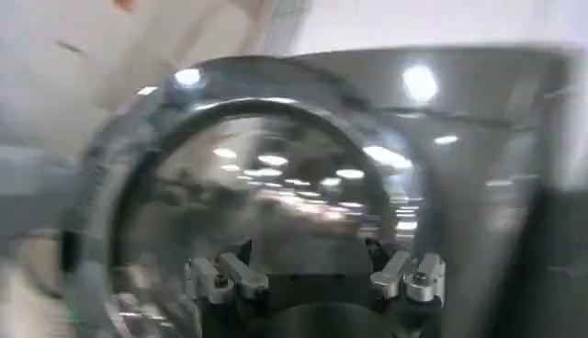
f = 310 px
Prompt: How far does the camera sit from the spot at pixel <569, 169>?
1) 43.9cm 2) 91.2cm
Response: 1) 43.9cm

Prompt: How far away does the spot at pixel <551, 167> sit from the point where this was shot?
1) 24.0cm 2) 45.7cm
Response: 2) 45.7cm

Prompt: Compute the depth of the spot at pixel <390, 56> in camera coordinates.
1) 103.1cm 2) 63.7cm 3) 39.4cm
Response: 2) 63.7cm

